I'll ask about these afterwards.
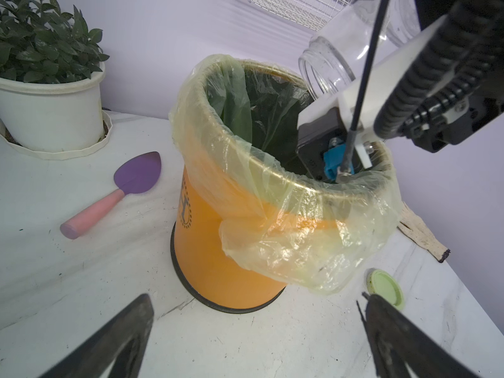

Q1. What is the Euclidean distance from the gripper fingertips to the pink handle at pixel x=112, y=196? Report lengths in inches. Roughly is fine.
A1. 14

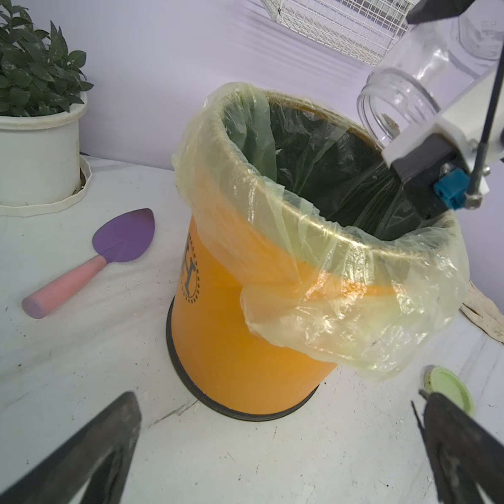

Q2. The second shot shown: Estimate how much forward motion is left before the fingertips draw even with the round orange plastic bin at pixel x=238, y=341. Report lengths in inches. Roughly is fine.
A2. 5

